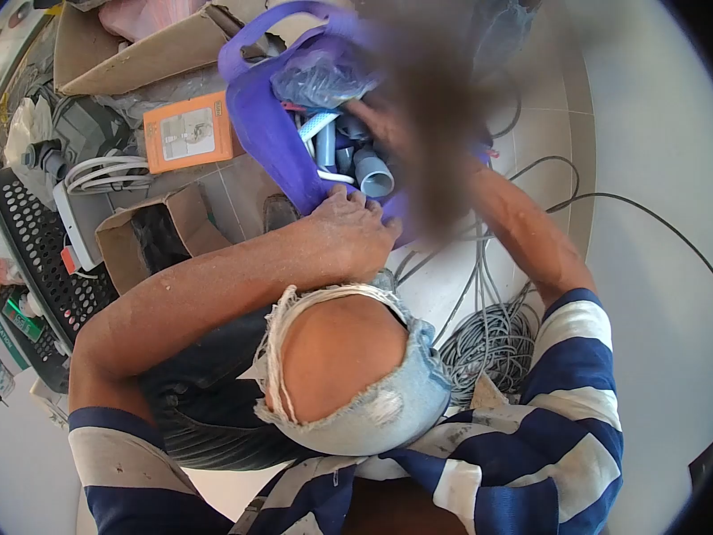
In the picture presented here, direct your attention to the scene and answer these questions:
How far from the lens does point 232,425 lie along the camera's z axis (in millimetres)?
256

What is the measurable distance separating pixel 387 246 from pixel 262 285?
13.3cm

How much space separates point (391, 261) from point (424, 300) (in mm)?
151

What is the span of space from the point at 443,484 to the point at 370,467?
0.068 metres

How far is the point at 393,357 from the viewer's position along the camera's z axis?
14.1 centimetres

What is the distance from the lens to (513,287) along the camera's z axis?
0.674 metres

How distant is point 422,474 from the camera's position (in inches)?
5.96

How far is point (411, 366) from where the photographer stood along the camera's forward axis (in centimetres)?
14.6

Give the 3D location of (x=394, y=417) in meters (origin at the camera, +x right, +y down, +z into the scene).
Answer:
(0.022, 0.082, 0.134)

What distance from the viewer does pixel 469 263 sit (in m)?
0.609

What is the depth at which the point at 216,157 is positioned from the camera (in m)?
0.353

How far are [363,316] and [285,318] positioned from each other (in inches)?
2.39

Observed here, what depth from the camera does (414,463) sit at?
0.521 feet

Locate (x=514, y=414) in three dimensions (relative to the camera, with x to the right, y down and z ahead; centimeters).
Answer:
(14.4, 12.9, 18.8)

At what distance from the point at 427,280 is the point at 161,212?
592 mm

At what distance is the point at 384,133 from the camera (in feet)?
1.034

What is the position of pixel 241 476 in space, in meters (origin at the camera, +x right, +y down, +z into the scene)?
(-0.143, 0.273, 0.257)
